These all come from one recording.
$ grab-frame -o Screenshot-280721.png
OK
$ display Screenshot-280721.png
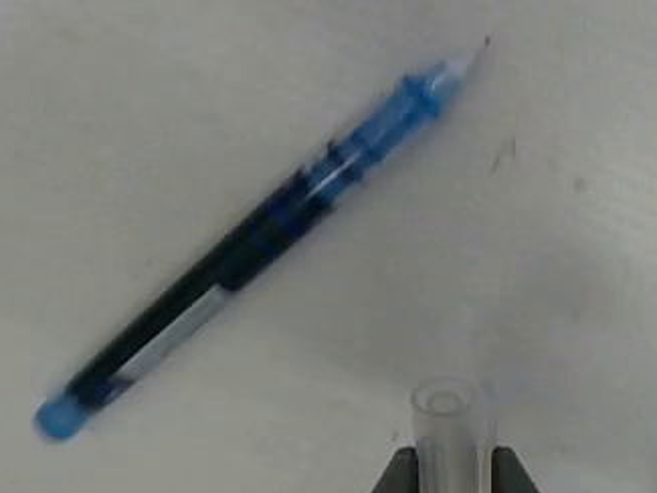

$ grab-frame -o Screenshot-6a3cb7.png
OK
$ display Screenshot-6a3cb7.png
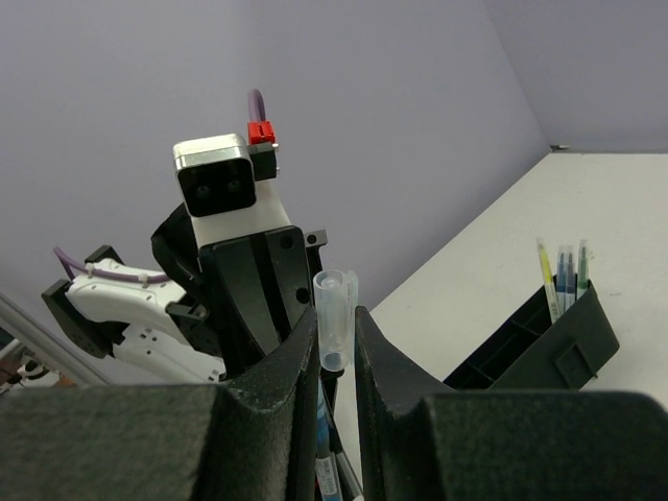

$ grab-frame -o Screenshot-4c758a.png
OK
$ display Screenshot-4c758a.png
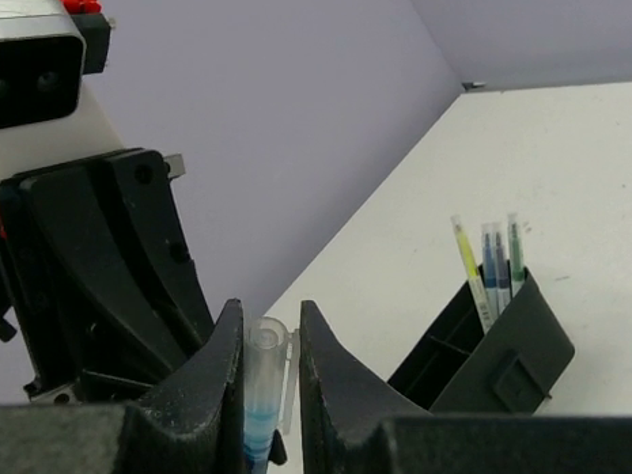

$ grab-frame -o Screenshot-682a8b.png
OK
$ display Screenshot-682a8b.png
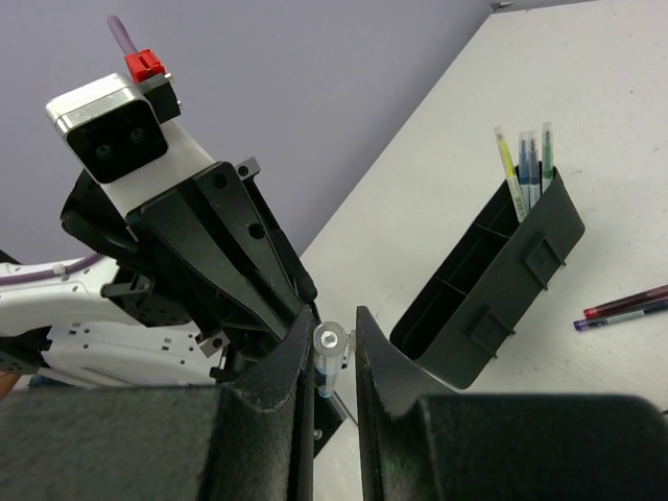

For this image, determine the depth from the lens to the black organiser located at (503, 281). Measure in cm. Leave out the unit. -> 40.3
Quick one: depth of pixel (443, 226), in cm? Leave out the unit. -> 59.1
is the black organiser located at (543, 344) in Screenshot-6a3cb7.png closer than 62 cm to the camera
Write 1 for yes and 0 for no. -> 1
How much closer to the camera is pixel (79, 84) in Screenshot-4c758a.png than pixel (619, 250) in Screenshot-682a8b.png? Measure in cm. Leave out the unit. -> 22.3
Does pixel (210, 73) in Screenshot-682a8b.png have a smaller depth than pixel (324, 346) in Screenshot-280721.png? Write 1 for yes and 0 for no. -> 0
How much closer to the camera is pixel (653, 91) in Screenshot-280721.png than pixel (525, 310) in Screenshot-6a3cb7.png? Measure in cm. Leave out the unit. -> 33.3
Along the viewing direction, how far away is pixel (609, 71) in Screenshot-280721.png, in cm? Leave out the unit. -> 13.2
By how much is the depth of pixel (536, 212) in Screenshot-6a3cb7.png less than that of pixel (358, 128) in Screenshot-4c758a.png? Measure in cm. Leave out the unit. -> 11.5
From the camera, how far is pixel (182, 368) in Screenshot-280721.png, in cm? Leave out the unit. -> 17.5
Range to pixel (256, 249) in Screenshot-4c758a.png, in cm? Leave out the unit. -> 82.1
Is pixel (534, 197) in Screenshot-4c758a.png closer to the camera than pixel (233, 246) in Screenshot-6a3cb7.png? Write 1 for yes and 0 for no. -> 0
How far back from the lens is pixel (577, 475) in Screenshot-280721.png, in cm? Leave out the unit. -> 16.8
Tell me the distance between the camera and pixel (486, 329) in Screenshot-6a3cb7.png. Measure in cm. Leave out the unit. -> 61.2
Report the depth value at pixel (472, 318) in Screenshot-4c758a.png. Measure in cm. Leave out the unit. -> 45.1
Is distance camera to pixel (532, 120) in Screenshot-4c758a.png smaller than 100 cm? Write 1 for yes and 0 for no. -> 1
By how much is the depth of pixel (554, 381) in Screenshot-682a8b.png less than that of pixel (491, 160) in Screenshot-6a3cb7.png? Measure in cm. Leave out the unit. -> 51.0
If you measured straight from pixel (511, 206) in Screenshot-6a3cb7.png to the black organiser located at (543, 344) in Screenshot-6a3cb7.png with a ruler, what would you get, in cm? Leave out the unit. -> 47.3
